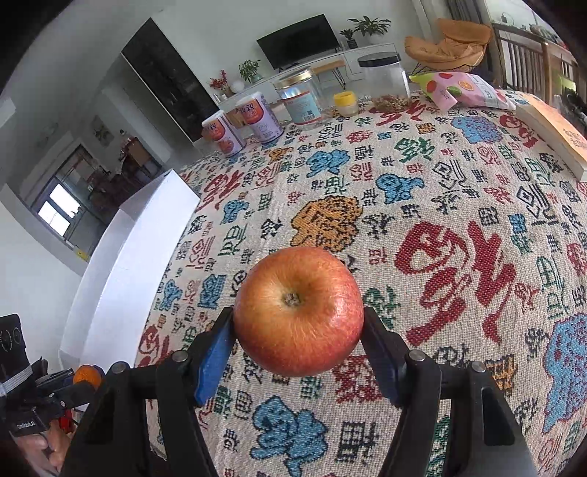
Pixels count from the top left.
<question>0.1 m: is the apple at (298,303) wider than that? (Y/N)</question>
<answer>N</answer>
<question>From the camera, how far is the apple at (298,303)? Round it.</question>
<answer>around 0.09 m</answer>
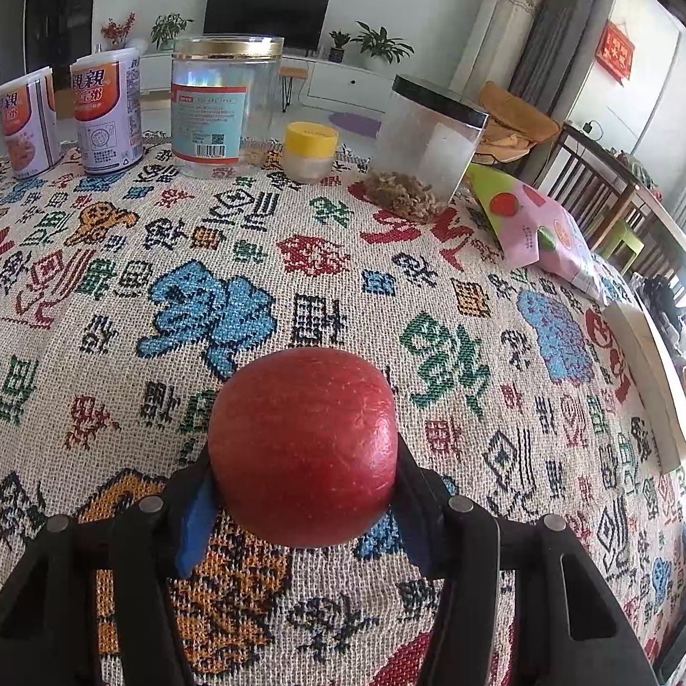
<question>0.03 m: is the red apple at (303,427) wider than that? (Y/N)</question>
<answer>Y</answer>
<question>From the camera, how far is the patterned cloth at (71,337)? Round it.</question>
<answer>around 0.15 m</answer>
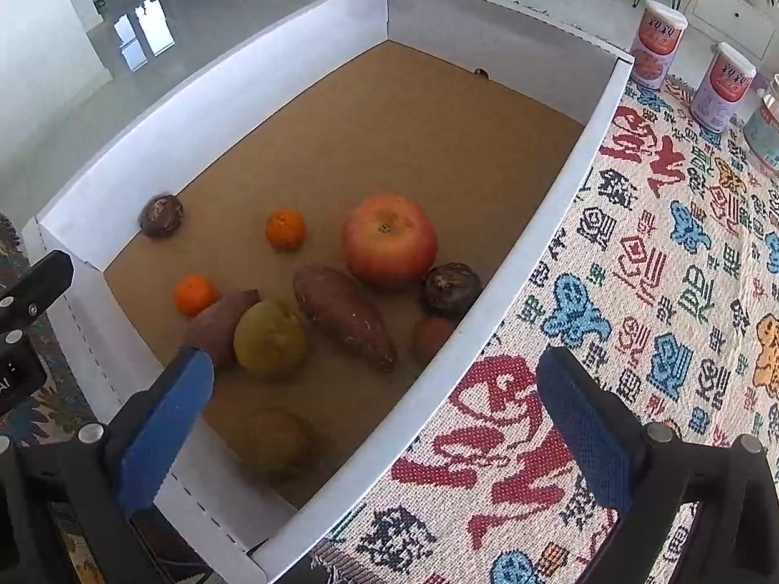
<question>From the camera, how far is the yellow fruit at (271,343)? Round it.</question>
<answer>around 0.22 m</answer>
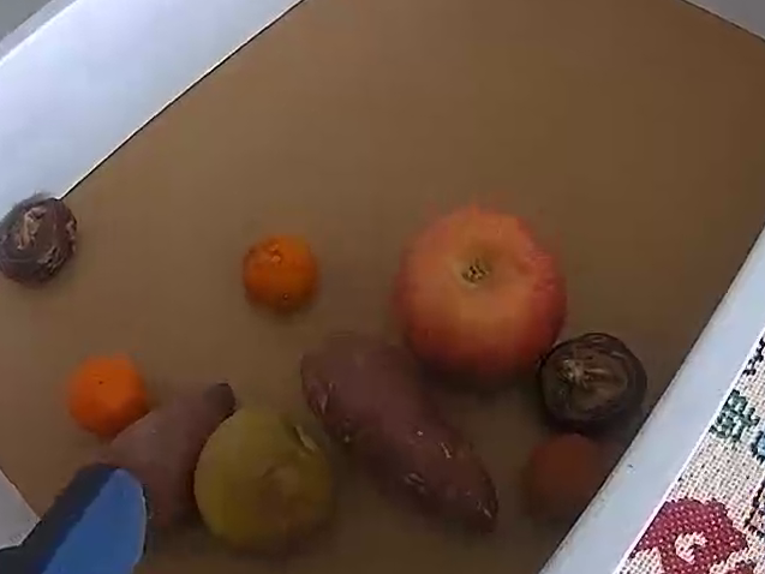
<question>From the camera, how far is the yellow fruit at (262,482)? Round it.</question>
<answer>around 0.23 m</answer>
